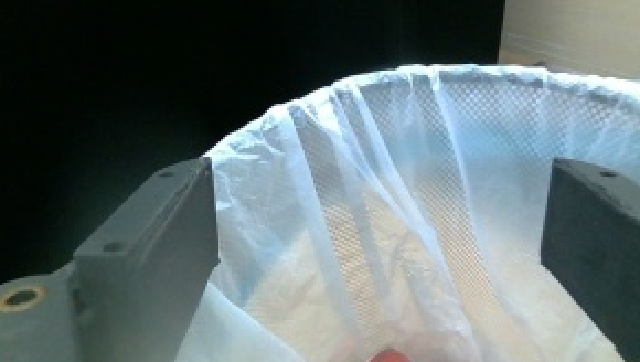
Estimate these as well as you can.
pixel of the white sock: no white sock in view
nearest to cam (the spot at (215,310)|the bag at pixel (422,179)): the spot at (215,310)
